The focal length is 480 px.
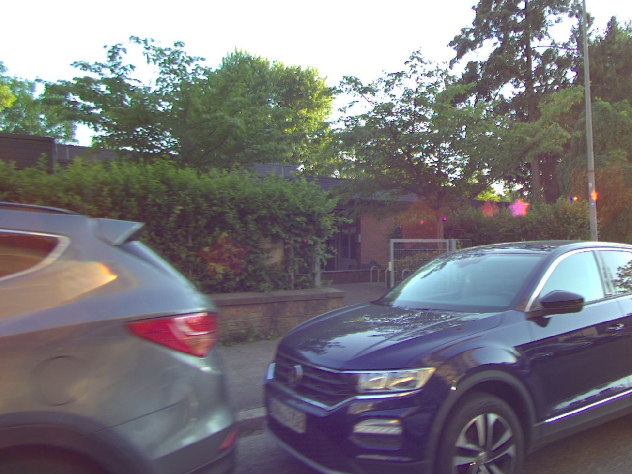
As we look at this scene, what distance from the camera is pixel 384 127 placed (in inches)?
474

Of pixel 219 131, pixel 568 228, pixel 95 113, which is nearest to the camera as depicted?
pixel 95 113

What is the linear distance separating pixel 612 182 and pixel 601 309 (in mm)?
15263

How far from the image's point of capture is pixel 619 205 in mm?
15631

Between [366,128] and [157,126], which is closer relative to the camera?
[157,126]

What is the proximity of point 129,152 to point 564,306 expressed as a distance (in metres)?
9.71

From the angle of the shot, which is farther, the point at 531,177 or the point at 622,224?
the point at 531,177

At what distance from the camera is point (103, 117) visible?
9271 millimetres

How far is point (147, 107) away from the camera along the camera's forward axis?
9.11 m

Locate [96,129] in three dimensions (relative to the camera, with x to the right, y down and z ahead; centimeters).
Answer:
(-464, -221, 1044)

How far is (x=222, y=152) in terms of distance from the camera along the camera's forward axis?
12.6m

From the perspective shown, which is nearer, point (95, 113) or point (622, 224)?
point (95, 113)

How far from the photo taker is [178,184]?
24.2 feet

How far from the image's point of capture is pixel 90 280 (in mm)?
2082

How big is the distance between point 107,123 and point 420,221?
34.7 ft

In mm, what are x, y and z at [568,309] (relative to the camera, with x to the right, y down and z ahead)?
(1651, 457, 3015)

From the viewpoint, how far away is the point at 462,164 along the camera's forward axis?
12.9 metres

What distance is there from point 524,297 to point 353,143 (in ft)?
32.5

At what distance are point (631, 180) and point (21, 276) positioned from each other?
18.2 metres

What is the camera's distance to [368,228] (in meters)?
20.7

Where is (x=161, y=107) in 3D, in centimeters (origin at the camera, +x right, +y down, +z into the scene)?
(-293, -238, 929)

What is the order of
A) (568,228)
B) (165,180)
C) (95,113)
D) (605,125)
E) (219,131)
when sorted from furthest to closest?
1. (605,125)
2. (568,228)
3. (219,131)
4. (95,113)
5. (165,180)

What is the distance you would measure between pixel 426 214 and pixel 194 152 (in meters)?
8.68
